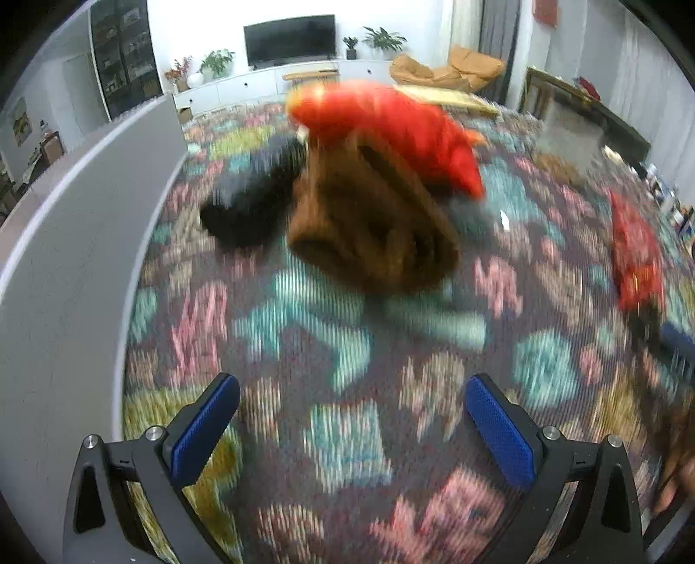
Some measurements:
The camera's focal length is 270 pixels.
Compute the depth of the red plush fish at pixel <391, 126> in camera coordinates. (Unit: centimetres)
9.6

Which one is closer to the lens, the patterned tablecloth at pixel <329, 355> or the spot at pixel <549, 281>, in this image?
patterned tablecloth at pixel <329, 355>

What's the depth to the brown rolled cloth at pixel <373, 226> (centimetres)?
11.2

Give the 3D distance separating the brown rolled cloth at pixel <373, 226> and the patterned tablecloth at pixel <329, 355>. (Unit: centimetres)
6.2

Which one is deeper in the image, the spot at pixel <335, 442> or the spot at pixel <261, 93>?
spot at pixel <261, 93>

What's the distance to the spot at pixel <222, 453> from the camera position (centimetres)?
9.4

Camera distance of the spot at pixel <140, 181> (centimetres)?
15.5

